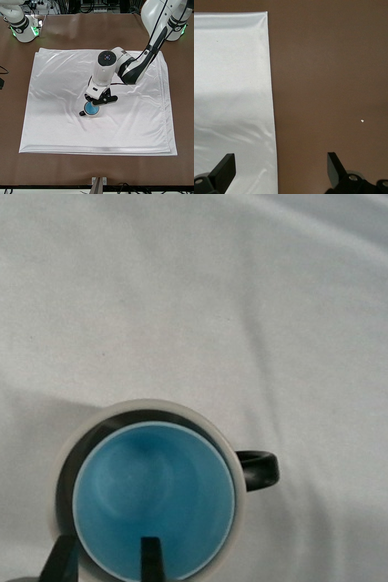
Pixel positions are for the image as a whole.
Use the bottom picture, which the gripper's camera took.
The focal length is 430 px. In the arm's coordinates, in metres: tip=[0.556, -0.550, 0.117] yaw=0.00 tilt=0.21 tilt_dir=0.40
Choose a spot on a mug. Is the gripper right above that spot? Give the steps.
Mug: pixel (220, 438)
Where the gripper would land: (101, 555)
Gap right in the picture ≈ 0.059 m
Gap up in the picture ≈ 0.048 m
Picture right, in the arm's axes = (cos(yaw), sin(yaw)) = (cos(0.00), sin(0.00)) = (1.000, 0.000)
Picture up, in the arm's axes = (-sin(yaw), cos(yaw)) = (0.000, 1.000)
Move = gap right · picture right + gap up · picture up = 0.059 · (1.000, 0.000) + 0.048 · (0.000, 1.000) = (0.059, 0.048) m
Target = tip + move = (0.556, -0.550) + (0.059, 0.048) = (0.615, -0.502) m
Distance to move = √(0.059² + 0.048²) = 0.076 m
Lined up (within 0.02 m)? 0.076 ≥ 0.02, so no
